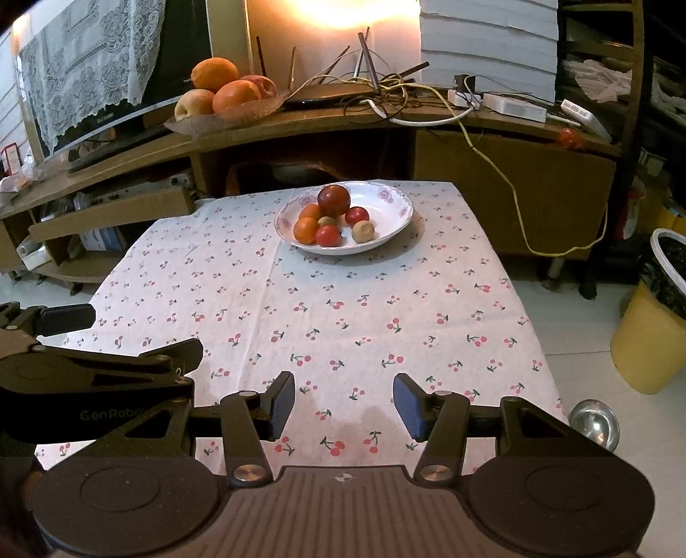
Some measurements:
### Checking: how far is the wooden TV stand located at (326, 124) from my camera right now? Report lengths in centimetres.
Approx. 45.9 centimetres

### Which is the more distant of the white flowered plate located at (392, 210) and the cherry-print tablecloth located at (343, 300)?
The white flowered plate

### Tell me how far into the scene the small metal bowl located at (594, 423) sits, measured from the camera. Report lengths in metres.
Approx. 0.392 metres

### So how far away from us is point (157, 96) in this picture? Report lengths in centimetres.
Approx. 56.7 centimetres

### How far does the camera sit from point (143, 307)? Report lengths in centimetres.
Approx. 35.0 centimetres

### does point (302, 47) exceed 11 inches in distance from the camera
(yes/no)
Yes

